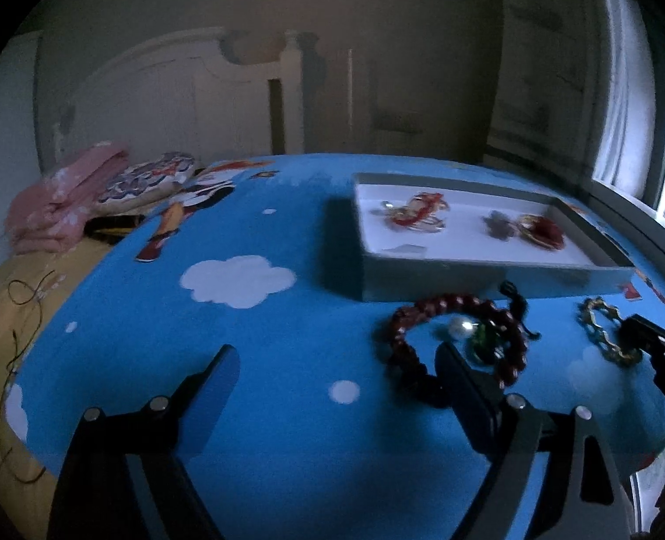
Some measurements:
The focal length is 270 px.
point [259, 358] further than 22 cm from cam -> nope
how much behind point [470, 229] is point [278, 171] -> About 15.7 cm further away.
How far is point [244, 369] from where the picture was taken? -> About 12.4 cm from the camera.
